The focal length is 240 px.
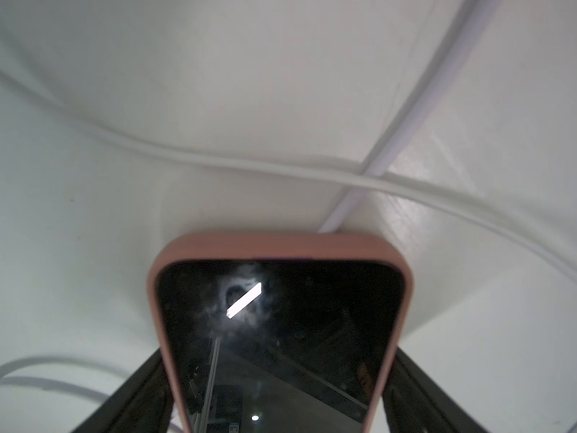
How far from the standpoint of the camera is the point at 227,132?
0.208 feet

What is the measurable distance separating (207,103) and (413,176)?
0.192ft

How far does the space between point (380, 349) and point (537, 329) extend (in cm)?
6.7

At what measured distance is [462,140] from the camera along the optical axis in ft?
0.217

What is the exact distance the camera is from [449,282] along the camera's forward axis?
0.086 meters

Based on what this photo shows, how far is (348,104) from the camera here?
0.202 feet

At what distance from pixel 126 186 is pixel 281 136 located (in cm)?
4.7

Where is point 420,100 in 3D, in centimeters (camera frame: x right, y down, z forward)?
(3.3, -2.7, 6.2)

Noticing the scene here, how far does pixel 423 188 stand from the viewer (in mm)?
71

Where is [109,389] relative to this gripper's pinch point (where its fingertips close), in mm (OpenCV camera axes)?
(-76, 23, 10)

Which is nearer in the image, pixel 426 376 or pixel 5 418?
pixel 426 376

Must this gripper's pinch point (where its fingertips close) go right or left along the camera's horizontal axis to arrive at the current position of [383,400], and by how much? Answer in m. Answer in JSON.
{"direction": "right", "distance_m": 0.039}

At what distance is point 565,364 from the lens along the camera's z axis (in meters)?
0.104

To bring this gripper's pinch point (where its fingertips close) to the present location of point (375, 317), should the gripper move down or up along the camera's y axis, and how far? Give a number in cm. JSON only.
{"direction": "up", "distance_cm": 2.2}

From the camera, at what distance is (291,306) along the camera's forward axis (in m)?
0.070

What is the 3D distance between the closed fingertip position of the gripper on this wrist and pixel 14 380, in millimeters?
119

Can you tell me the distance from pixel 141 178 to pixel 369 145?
6.4 cm

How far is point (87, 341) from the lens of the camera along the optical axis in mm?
93

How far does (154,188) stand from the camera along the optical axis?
0.227 ft

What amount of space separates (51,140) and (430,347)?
0.142 metres

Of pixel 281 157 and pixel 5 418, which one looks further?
pixel 5 418

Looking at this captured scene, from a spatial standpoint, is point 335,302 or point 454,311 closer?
point 335,302

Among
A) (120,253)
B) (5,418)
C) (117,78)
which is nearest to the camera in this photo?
(117,78)

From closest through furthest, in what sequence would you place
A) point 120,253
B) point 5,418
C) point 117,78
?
1. point 117,78
2. point 120,253
3. point 5,418

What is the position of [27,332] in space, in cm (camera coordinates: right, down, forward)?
(-10.3, 4.2, 9.1)

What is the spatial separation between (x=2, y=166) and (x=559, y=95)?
149mm

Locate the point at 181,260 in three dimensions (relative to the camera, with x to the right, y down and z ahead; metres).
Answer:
(-0.028, 0.011, 0.062)
